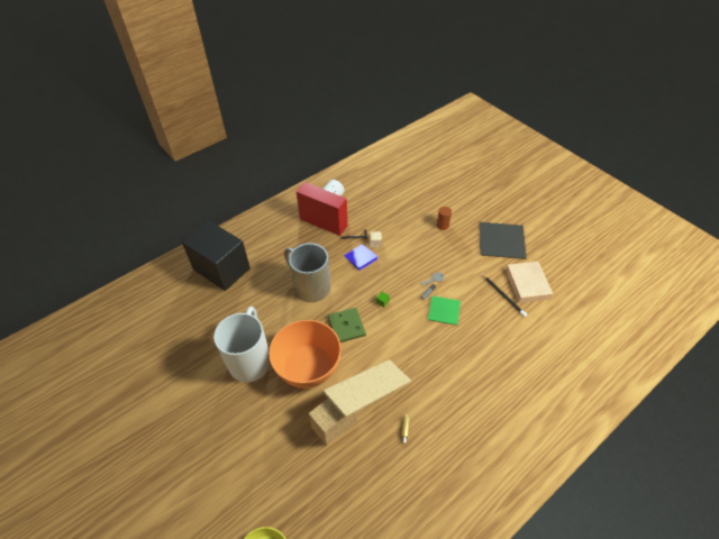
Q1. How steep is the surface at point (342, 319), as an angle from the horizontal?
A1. 4 deg

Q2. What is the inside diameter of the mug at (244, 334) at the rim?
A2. 82 mm

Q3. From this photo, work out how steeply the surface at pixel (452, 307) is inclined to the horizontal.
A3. 0 deg

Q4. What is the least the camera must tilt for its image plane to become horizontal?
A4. 39 deg

